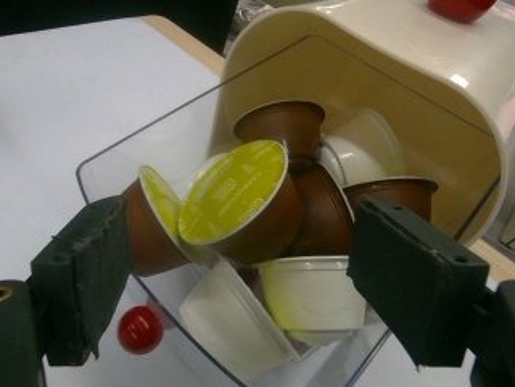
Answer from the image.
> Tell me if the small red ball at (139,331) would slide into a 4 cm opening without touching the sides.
Yep
